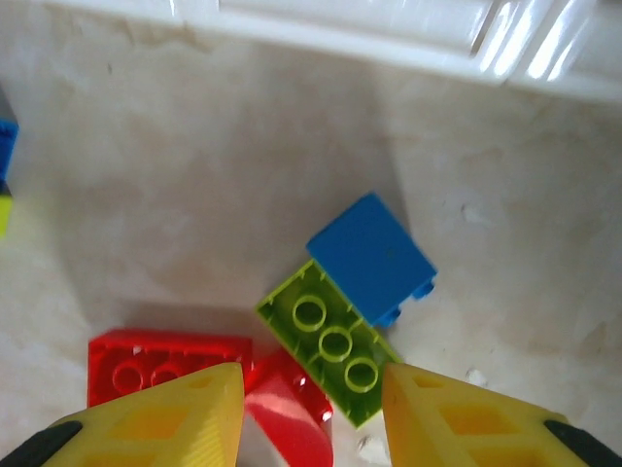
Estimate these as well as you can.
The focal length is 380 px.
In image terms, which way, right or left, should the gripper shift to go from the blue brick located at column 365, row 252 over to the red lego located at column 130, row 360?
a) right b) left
b
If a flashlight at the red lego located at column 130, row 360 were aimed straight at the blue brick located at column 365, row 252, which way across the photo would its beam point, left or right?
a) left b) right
b
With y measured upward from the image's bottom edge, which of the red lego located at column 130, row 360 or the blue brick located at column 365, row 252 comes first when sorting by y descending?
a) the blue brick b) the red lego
a
